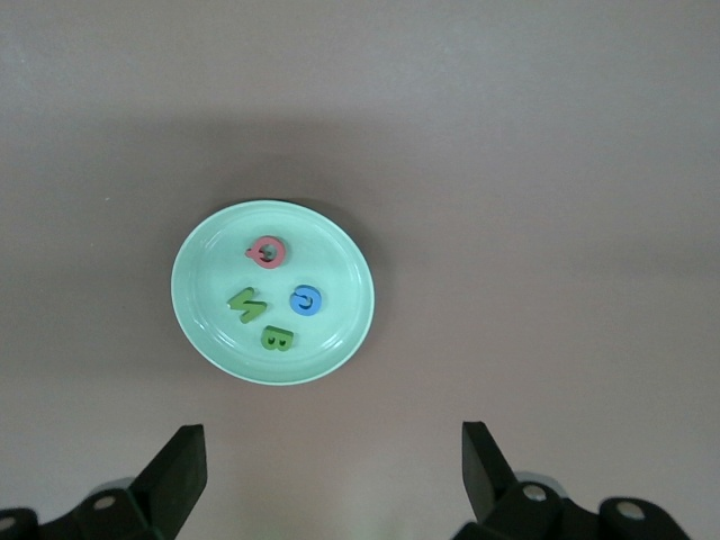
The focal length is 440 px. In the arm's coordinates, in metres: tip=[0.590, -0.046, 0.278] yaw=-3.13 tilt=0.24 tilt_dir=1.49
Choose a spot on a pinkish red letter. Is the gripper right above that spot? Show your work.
Pinkish red letter: at (267, 251)
Going straight down, the gripper lands at: (353, 240)
Gap right in the picture ≈ -0.087 m
Gap up in the picture ≈ -0.017 m
Picture right, in the arm's axes = (cos(yaw), sin(yaw)) = (cos(-3.13), sin(-3.13)) = (-1.000, -0.012)
Picture up, in the arm's axes = (-sin(yaw), cos(yaw)) = (0.012, -1.000)
Move = gap right × picture right + gap up × picture up = -0.087 × (-1.000, -0.012) + (-0.017) × (0.012, -1.000) = (0.087, 0.018) m
New position = tip + move = (0.590, -0.046) + (0.087, 0.018) = (0.677, -0.028) m
Length of the move = √(0.087² + 0.018²) = 0.089 m
Lined up (within 0.02 m)? 0.089 ≥ 0.02, so no
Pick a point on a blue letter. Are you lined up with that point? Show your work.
Blue letter: at (305, 300)
Going straight down, the gripper lands at: (353, 240)
Gap right in the picture ≈ -0.052 m
Gap up in the picture ≈ -0.068 m
Picture right, in the arm's axes = (cos(yaw), sin(yaw)) = (cos(-3.13), sin(-3.13)) = (-1.000, -0.012)
Picture up, in the arm's axes = (-sin(yaw), cos(yaw)) = (0.012, -1.000)
Move = gap right × picture right + gap up × picture up = -0.052 × (-1.000, -0.012) + (-0.068) × (0.012, -1.000) = (0.051, 0.069) m
New position = tip + move = (0.590, -0.046) + (0.051, 0.069) = (0.641, 0.023) m
Length of the move = √(0.051² + 0.069²) = 0.086 m
Lined up (within 0.02 m)? 0.086 ≥ 0.02, so no
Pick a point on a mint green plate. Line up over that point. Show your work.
Mint green plate: at (203, 320)
Going straight down, the gripper lands at: (353, 240)
Gap right in the picture ≈ -0.158 m
Gap up in the picture ≈ -0.088 m
Picture right, in the arm's axes = (cos(yaw), sin(yaw)) = (cos(-3.13), sin(-3.13)) = (-1.000, -0.012)
Picture up, in the arm's axes = (-sin(yaw), cos(yaw)) = (0.012, -1.000)
Move = gap right × picture right + gap up × picture up = -0.158 × (-1.000, -0.012) + (-0.088) × (0.012, -1.000) = (0.157, 0.090) m
New position = tip + move = (0.590, -0.046) + (0.157, 0.090) = (0.747, 0.044) m
Length of the move = √(0.157² + 0.090²) = 0.181 m
Already lined up (within 0.02 m)? 0.181 ≥ 0.02, so no
